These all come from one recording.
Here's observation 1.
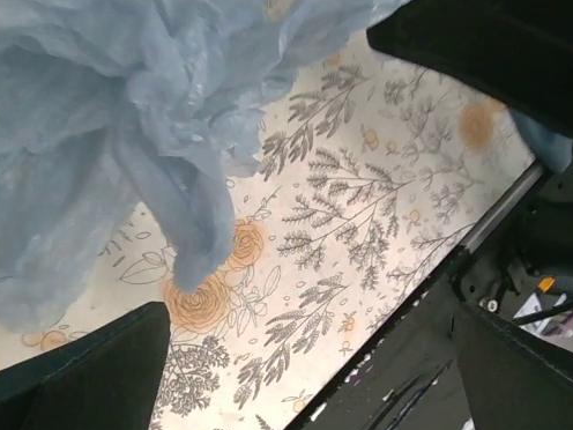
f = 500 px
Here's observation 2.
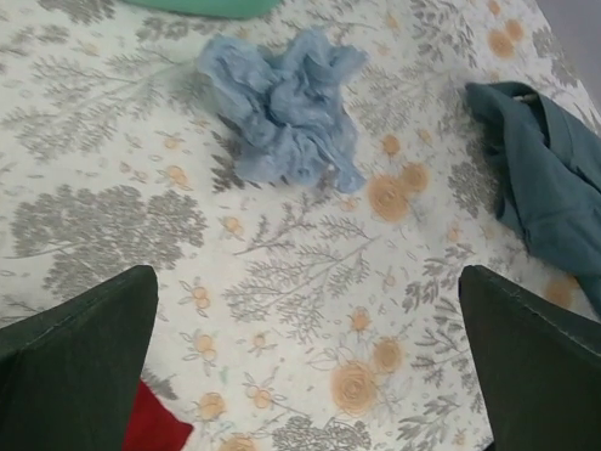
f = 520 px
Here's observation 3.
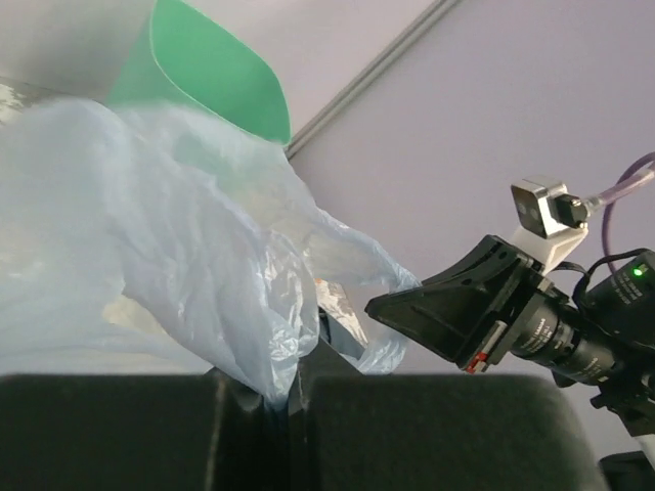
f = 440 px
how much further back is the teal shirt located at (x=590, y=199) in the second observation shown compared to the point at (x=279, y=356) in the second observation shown 14.1cm
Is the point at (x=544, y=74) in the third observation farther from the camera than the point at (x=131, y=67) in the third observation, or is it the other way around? the point at (x=544, y=74) in the third observation
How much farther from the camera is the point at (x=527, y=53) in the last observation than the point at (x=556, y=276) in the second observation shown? 29.0cm
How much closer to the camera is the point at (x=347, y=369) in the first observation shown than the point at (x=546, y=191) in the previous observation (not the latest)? 18.7cm
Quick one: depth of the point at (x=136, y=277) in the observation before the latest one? 13.4cm
